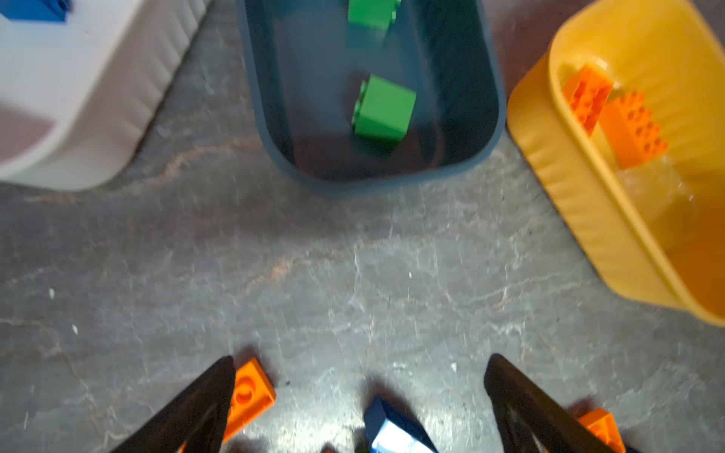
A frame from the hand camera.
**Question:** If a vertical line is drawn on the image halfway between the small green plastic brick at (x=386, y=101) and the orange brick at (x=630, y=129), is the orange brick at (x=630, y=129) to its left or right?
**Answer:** right

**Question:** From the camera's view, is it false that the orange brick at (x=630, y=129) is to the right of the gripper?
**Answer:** no

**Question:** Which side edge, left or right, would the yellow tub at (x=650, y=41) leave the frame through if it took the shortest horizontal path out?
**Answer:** right

